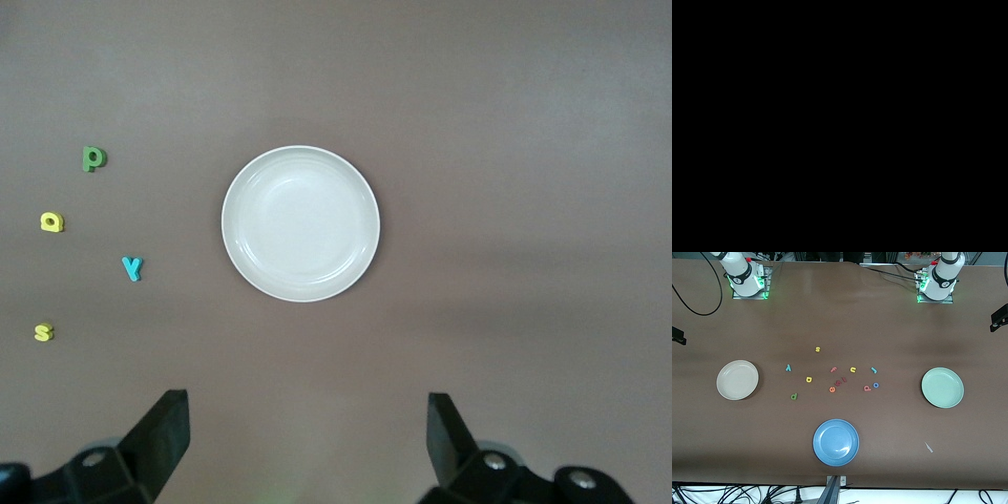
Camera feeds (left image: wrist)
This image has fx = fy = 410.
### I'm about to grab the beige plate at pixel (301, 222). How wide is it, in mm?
200 millimeters

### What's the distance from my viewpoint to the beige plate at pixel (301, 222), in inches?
21 inches

